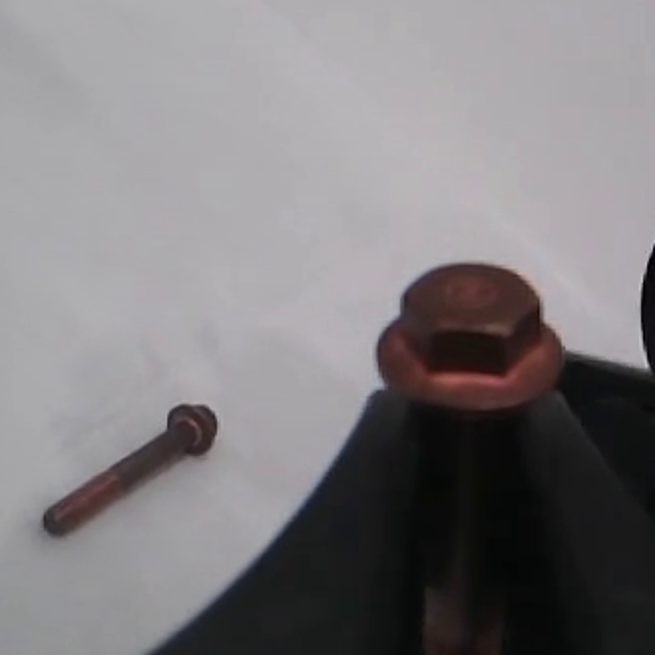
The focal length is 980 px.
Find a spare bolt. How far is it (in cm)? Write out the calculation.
Pixel: (128, 470)
Endpoints: (42, 518), (213, 416)
Size in the image = √((213 − 42)² + (518 − 416)²) = 199 px
Real size ≈ 7.1 cm
Depth = focal length × real size ÷ size in the image = 980 × 7.1 ÷ 199 = 35.0 cm
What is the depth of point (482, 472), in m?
0.10
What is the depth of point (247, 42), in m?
0.66
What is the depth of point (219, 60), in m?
0.61
